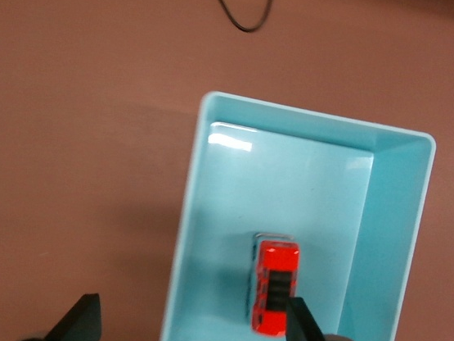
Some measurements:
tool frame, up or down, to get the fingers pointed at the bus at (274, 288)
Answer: down
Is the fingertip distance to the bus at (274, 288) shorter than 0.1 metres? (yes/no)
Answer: no
